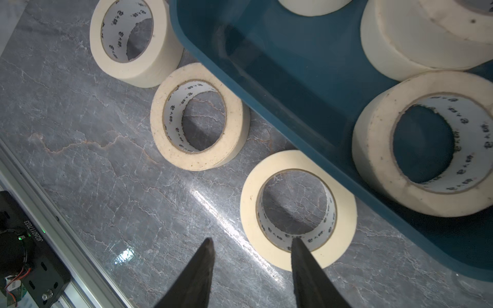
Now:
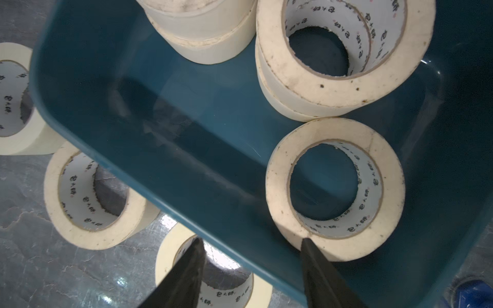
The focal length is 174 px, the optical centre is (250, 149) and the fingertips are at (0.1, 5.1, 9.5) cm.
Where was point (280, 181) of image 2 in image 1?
[385, 128]
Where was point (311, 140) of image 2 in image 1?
[425, 91]
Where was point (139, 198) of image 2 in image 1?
[235, 129]
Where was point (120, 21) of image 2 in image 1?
out of view
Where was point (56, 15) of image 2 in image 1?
out of view
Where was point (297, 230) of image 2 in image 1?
[394, 178]
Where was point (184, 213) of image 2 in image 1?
[295, 135]
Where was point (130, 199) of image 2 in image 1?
[226, 130]
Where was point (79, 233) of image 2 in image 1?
[177, 153]
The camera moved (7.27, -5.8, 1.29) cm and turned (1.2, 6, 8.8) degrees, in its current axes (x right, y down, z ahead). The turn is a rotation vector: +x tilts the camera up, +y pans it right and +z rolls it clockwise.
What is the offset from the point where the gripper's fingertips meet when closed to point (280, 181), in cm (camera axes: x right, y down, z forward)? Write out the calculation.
Same point in image 1: (385, 128)
Lens distortion: small
Without the rotation = (385, 128) rotated by (-1.2, -6, -8.8) degrees = (354, 115)
Parallax in x = 354 - 280 = 74 px
Pixels from centre = 354 - 250 = 104 px
Depth = (focal length * move right - pixels from centre * move ahead) / parallax = (174 * 7.27 - 104 * 1.29) / 74 = (1264.98 - 134.16) / 74 = 1130.82 / 74 = 15.3 cm
Right of the camera: about 2.7 cm
Down from the camera: about 2.6 cm
Offset = (right, down, depth) - fingertips = (2.7, 2.6, 15.3) - (0.1, 5.1, 9.5) = (2.6, -2.5, 5.8) cm
If I closed now, would that point be between the fingertips? no
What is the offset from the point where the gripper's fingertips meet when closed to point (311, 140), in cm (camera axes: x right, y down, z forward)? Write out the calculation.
Same point in image 1: (425, 91)
Lens distortion: small
Without the rotation = (425, 91) rotated by (-1.2, -6, -8.8) degrees = (381, 78)
Parallax in x = 381 - 311 = 70 px
Pixels from centre = 381 - 250 = 131 px
Depth = (focal length * move right - pixels from centre * move ahead) / parallax = (174 * 7.27 - 131 * 1.29) / 70 = (1264.98 - 168.99) / 70 = 1095.99 / 70 = 15.7 cm
Right of the camera = (x - centre x) * depth / focal length = (311 - 250) * 15.7 / 174 = 5.5 cm
Down from the camera = (y - centre y) * depth / focal length = (140 - 149) * 15.7 / 174 = -0.8 cm
Offset = (right, down, depth) - fingertips = (5.5, -0.8, 15.7) - (0.1, 5.1, 9.5) = (5.4, -5.9, 6.2) cm
If I closed now, would that point be between the fingertips? no
